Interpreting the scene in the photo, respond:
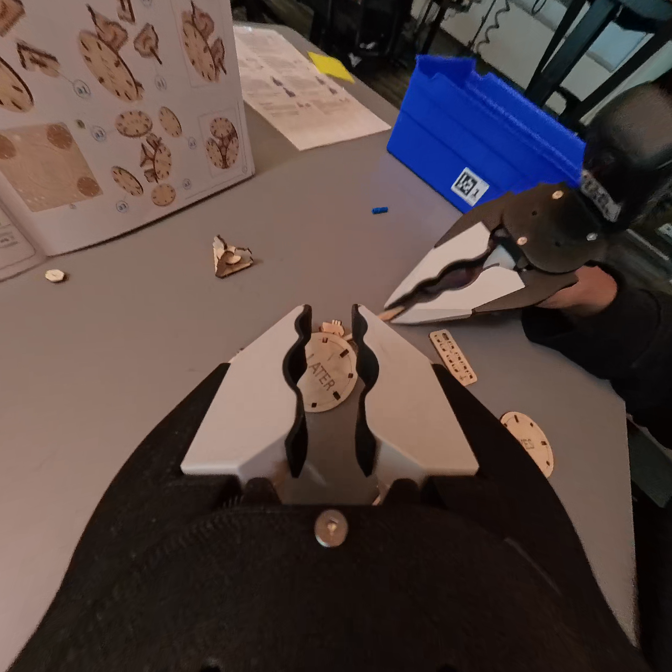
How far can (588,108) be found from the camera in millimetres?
1069

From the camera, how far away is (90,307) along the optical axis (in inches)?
6.72

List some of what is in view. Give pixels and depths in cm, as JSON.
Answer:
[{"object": "instruction sheet", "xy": [109, 109], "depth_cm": 16.6}, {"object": "small wooden card", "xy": [453, 356], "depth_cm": 25.2}, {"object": "small triangular wooden sub-assembly", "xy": [231, 256], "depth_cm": 21.4}, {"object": "blue bin", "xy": [483, 127], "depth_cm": 32.6}]

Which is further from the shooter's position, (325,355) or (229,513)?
(325,355)

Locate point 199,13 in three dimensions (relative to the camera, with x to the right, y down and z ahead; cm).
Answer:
(-8.9, -21.0, 18.4)

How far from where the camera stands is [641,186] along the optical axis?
0.472ft

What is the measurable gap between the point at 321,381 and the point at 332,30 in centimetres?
246.7

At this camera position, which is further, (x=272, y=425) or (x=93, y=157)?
(x=93, y=157)

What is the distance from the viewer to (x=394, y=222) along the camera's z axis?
33.3cm

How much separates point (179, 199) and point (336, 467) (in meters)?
0.233

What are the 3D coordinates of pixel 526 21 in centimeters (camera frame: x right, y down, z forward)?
(274.9, -454.1, 406.6)

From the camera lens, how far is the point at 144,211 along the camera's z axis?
20.6 centimetres

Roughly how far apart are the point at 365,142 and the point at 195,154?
0.279 meters

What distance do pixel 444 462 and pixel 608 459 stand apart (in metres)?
0.307

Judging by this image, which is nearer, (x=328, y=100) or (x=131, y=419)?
(x=131, y=419)

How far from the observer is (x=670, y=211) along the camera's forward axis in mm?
3184

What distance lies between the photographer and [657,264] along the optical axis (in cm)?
294.1

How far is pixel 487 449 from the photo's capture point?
6.8 centimetres
